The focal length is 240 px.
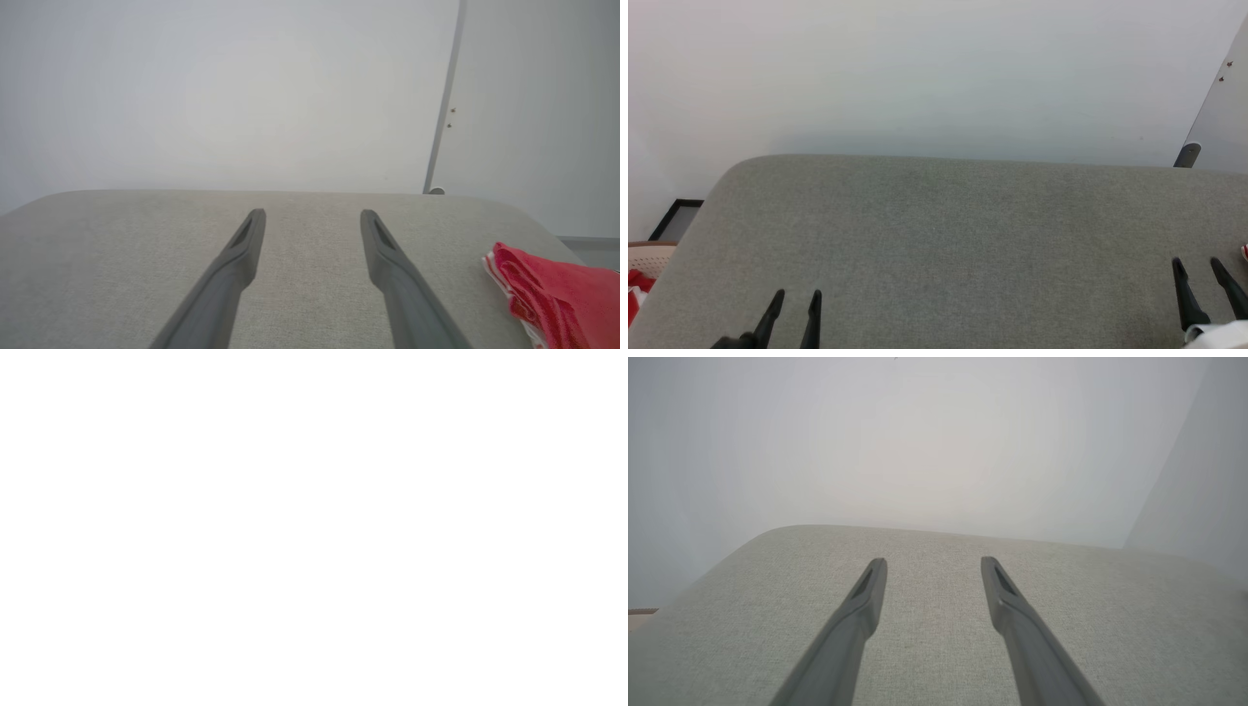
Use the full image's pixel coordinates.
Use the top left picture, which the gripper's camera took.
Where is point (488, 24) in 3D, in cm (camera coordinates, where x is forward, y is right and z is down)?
(48.3, 37.6, -35.2)

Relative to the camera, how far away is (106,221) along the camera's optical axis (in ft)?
1.348

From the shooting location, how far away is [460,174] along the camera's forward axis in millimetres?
663

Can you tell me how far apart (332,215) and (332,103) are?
0.303 m

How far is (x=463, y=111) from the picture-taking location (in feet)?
1.926

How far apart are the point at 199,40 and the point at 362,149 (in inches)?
17.94

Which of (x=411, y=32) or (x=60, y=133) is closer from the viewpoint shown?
(x=411, y=32)

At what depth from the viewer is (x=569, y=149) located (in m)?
0.583

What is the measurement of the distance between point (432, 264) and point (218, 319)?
293 mm

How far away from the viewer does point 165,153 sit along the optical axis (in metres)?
0.681

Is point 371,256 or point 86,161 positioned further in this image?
point 86,161

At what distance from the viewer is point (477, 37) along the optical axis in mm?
496

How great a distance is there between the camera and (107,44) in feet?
1.819

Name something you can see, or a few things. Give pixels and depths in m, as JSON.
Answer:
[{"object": "garment", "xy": [553, 296], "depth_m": 0.194}]

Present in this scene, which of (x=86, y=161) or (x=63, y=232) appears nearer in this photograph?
(x=63, y=232)

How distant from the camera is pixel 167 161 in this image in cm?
69.1

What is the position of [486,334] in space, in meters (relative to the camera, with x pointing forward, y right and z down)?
(0.216, 0.165, 0.133)

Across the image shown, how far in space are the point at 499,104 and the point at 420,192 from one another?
279 mm
